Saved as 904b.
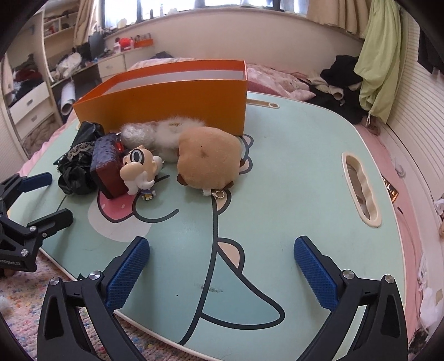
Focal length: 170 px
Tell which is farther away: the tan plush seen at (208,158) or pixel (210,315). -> The tan plush seen at (208,158).
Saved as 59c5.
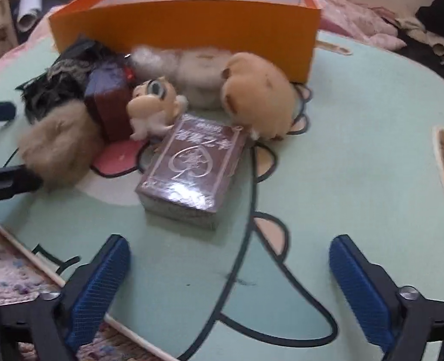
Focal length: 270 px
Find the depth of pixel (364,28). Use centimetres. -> 69.5 centimetres.
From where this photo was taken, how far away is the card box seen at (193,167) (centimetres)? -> 13.4 centimetres.
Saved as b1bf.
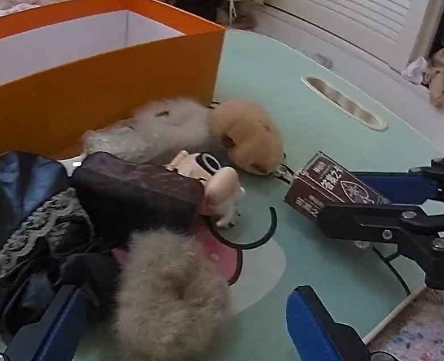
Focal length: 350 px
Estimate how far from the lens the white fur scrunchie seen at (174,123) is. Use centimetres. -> 19.8 centimetres.
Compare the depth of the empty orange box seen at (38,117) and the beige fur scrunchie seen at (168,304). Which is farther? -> The empty orange box.
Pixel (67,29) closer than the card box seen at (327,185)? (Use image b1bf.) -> No.
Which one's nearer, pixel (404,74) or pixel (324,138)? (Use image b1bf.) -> Pixel (324,138).
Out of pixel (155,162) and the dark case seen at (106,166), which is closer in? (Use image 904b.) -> The dark case seen at (106,166).
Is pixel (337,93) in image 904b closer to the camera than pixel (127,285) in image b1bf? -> No.
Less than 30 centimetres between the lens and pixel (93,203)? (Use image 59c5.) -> Yes.
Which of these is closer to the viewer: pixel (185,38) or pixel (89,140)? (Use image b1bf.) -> Pixel (89,140).
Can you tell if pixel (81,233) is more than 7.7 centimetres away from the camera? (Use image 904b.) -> Yes.
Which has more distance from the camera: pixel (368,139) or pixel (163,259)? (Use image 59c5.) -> Pixel (368,139).
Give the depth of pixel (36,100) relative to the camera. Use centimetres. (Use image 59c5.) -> 16.3 centimetres.
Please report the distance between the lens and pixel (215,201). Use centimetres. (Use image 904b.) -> 14.2 centimetres.
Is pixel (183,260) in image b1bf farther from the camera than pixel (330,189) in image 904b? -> No.
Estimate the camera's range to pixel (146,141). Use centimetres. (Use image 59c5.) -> 17.3 centimetres.
